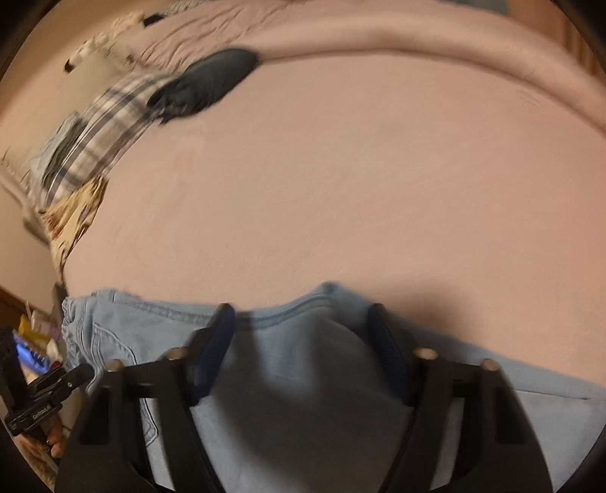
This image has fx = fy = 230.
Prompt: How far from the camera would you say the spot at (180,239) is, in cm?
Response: ~18.6 cm

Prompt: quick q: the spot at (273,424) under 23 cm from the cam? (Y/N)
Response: Y

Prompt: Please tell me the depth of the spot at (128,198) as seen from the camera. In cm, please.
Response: ~27.9 cm

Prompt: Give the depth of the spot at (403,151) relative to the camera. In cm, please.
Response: ~16.6 cm

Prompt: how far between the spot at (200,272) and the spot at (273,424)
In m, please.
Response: ~0.116 m

